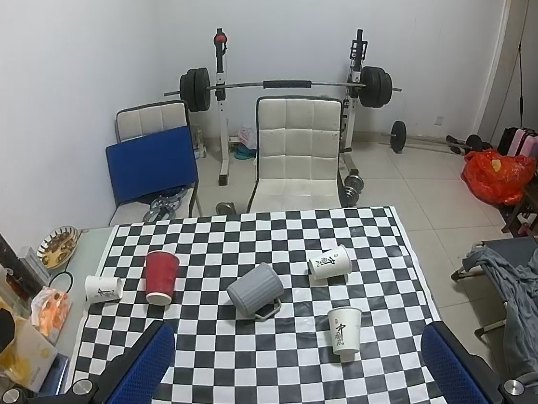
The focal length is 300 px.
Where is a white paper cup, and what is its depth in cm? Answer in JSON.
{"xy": [103, 289], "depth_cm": 61.3}
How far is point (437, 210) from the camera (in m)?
2.07
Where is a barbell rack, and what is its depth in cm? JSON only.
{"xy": [285, 84], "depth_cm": 190.6}
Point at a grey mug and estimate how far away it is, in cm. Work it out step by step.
Position in the image: (255, 290)
Opposite edges: (236, 309), (281, 281)
Size in pixels = sqrt((281 - 236)**2 + (309 - 281)**2) = 53 px
Real size ~ 11.5 cm
Depth = focal length * real size / size in pixels = 300 * 11.5 / 53 = 65.1 cm
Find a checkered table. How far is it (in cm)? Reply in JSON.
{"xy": [280, 383], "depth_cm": 55.1}
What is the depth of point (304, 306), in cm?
68.0
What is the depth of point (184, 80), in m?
1.73
